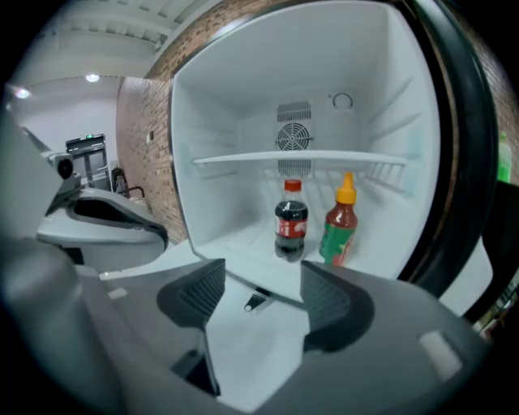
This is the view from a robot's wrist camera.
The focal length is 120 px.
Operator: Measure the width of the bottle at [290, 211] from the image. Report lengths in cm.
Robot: Approximately 5.1 centimetres
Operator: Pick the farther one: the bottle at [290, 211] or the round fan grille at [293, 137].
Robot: The round fan grille
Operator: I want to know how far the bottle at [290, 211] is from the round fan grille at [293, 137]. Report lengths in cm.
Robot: Approximately 19.4 centimetres
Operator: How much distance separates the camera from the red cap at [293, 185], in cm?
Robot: Approximately 19.0 centimetres
